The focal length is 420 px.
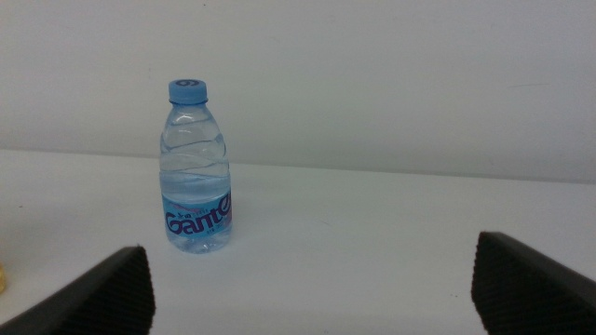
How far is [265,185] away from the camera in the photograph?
1.850ft

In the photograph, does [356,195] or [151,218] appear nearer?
[151,218]

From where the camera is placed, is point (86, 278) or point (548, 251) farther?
point (548, 251)

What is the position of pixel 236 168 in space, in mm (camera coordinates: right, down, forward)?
(-79, -1, 602)

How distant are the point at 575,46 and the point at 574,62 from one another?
22mm

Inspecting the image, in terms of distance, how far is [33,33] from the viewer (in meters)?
0.59

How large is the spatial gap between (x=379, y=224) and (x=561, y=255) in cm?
19.2

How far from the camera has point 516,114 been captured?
61.2 cm

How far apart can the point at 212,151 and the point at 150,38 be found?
278 mm

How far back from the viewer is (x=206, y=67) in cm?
59.9

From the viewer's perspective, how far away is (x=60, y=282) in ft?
1.24

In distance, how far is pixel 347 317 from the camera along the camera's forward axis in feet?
1.18

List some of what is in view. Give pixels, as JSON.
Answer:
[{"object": "water bottle", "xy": [196, 167]}]

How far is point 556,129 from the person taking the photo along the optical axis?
61.9cm

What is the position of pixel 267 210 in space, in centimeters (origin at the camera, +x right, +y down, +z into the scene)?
(-2.9, 5.0, 50.5)

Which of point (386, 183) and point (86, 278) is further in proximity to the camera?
point (386, 183)

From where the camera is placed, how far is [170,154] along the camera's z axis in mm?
390

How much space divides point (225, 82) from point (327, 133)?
168mm
